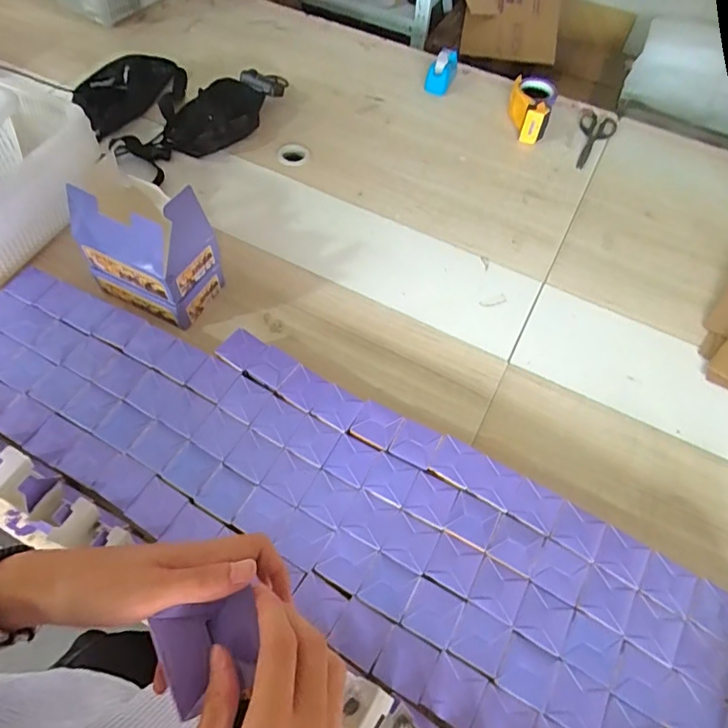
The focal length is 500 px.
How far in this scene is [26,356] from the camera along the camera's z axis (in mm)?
765

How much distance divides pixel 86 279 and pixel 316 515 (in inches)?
28.84

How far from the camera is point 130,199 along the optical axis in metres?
0.85

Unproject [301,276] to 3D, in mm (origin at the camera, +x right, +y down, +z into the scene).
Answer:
(-119, -167, 961)

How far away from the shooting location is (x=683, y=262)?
1016 millimetres

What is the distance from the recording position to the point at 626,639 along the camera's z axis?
0.60 meters

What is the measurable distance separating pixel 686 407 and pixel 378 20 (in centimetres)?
175.6

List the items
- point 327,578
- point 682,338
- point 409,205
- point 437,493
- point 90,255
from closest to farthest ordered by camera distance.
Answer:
1. point 327,578
2. point 437,493
3. point 90,255
4. point 682,338
5. point 409,205

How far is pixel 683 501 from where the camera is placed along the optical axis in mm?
753

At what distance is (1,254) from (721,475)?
1207mm

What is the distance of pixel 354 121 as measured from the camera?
129.8 centimetres

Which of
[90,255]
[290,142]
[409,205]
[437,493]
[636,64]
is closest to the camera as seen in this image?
[437,493]

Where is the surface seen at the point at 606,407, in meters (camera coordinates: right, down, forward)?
(0.400, 0.072, 0.830)

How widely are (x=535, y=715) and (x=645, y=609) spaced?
0.19m

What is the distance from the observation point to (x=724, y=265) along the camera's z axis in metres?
1.01

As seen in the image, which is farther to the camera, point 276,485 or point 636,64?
point 636,64

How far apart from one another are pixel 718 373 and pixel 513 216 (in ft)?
1.59

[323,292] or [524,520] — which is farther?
[323,292]

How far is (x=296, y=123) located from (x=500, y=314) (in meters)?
0.71

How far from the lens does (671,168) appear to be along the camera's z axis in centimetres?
117.5

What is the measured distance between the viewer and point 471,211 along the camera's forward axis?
41.80 inches

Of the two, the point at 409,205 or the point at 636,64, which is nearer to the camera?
the point at 409,205

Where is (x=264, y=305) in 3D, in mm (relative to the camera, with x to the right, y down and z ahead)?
(-179, -105, 901)
